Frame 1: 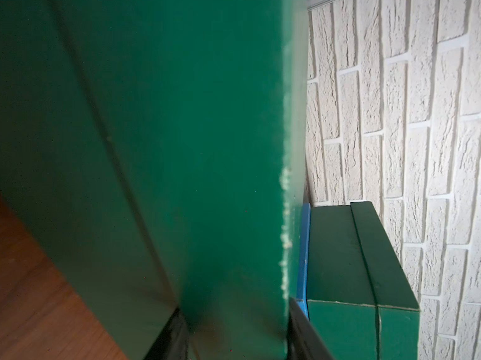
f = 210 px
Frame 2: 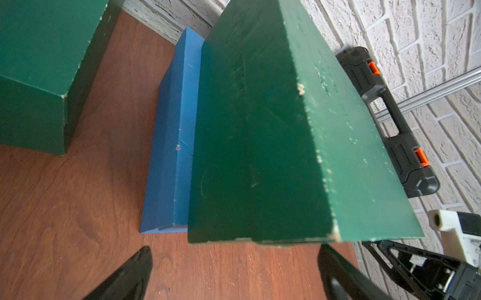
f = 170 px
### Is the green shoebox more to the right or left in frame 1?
right

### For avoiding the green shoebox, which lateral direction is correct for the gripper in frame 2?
right

